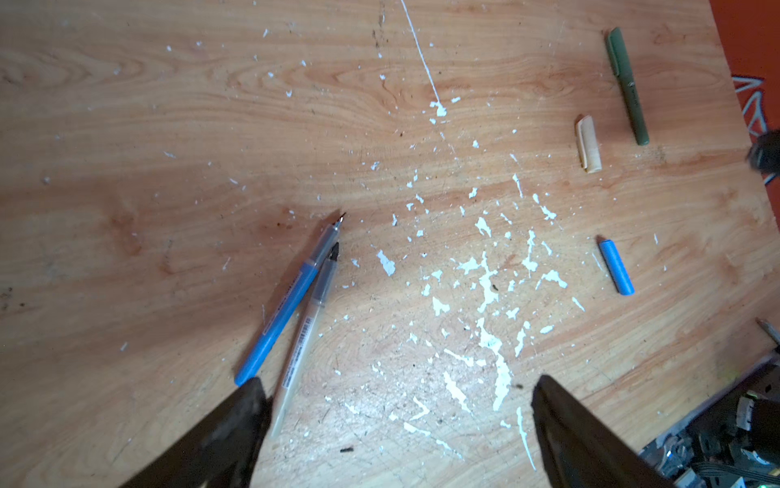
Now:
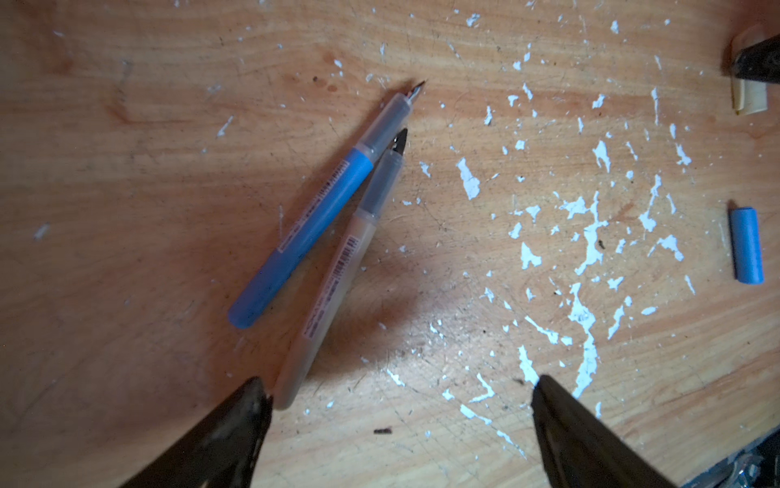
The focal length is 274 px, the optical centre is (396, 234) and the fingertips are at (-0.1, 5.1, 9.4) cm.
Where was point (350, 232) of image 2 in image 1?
[307, 314]
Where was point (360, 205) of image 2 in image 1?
[312, 296]
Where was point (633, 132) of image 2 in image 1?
[504, 206]
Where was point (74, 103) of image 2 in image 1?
[142, 269]
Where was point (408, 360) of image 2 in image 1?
[359, 394]
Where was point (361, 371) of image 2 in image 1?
[326, 407]
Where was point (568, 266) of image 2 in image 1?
[471, 308]
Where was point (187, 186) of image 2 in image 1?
[205, 303]
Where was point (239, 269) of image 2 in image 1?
[239, 349]
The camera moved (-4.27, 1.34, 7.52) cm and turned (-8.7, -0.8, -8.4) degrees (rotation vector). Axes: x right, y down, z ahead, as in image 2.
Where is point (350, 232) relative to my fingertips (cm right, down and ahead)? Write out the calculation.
Same point in image 1: (307, 314)
Lens distortion: small
With the camera's turn undone = (307, 314) rotated by (8.7, 0.8, 8.4) degrees = (306, 257)
Shift in x = 306 − 350 = -44 px
Pixels from centre = 306 − 396 = -90 px
Depth = (focal length × move right − pixels from centre × move ahead) ÷ shift = (274 × (-4.27) − (-90) × 7.52) ÷ (-44) = (-1169.98 − (-676.8)) ÷ (-44) = -493.18 ÷ (-44) = 11.2 cm
Right of the camera = (x − centre x) × depth ÷ focal length = (350 − 396) × 11.2 ÷ 274 = -1.9 cm
Down from the camera = (y − centre y) × depth ÷ focal length = (232 − 234) × 11.2 ÷ 274 = -0.1 cm
From the fingertips = (right, down, depth) − fingertips = (-1.9, -0.1, 11.2) − (-0.1, 5.1, 9.4) = (-1.8, -5.2, 1.8) cm
Is that point where the fingertips would close? no
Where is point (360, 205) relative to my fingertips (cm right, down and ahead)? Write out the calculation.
Same point in image 1: (312, 296)
Lens distortion: small
With the camera's turn undone = (312, 296) rotated by (8.7, 0.8, 8.4) degrees = (313, 241)
Shift in x = 313 − 360 = -47 px
Pixels from centre = 313 − 396 = -83 px
Depth = (focal length × move right − pixels from centre × move ahead) ÷ shift = (274 × (-4.27) − (-83) × 7.52) ÷ (-47) = (-1169.98 − (-624.16)) ÷ (-47) = -545.82 ÷ (-47) = 11.6 cm
Right of the camera = (x − centre x) × depth ÷ focal length = (360 − 396) × 11.6 ÷ 274 = -1.5 cm
Down from the camera = (y − centre y) × depth ÷ focal length = (205 − 234) × 11.6 ÷ 274 = -1.2 cm
From the fingertips = (right, down, depth) − fingertips = (-1.5, -1.2, 11.6) − (-0.1, 5.1, 9.4) = (-1.4, -6.3, 2.2) cm
Is that point where the fingertips would close? no
